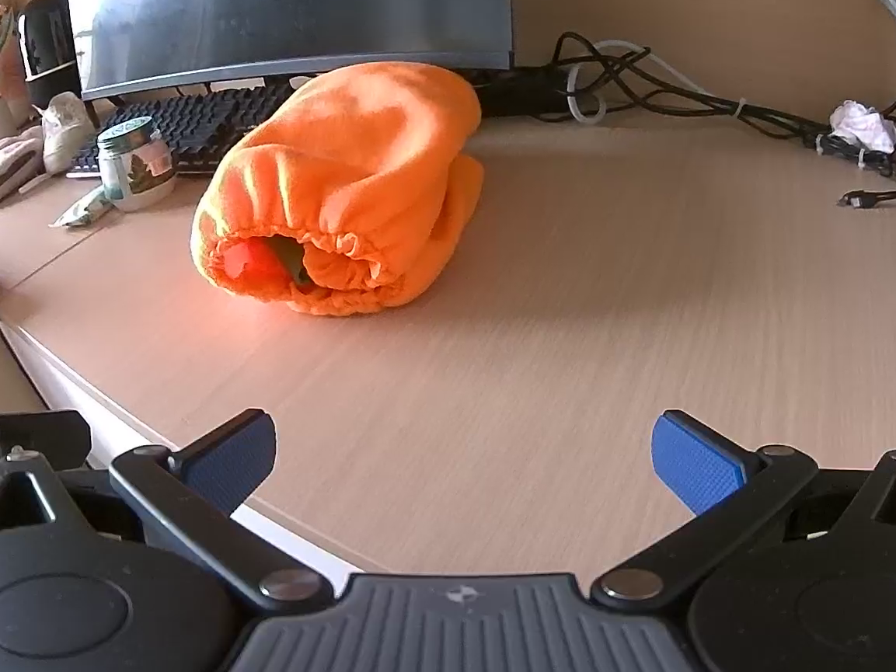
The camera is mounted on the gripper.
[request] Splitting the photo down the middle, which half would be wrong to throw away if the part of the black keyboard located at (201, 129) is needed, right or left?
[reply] left
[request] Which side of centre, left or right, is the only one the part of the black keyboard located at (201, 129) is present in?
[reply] left
